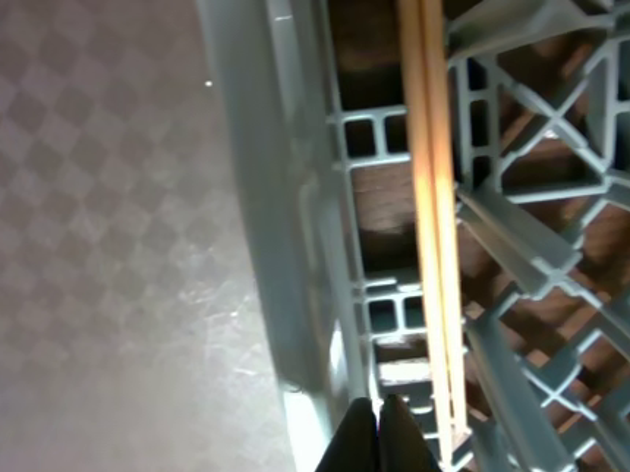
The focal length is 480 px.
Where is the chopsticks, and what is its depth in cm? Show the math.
Position in the image: (430, 192)
Edges: (416, 233), (455, 229)
Span in the image = √((455 − 416)² + (233 − 229)²) = 39 px
Real span ≈ 1.4 cm
Distance from the camera = focal length × real span / span in the image = 480 × 1.4 / 39 = 17.2 cm
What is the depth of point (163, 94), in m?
0.170
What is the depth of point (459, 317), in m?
0.177
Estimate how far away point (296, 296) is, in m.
0.091
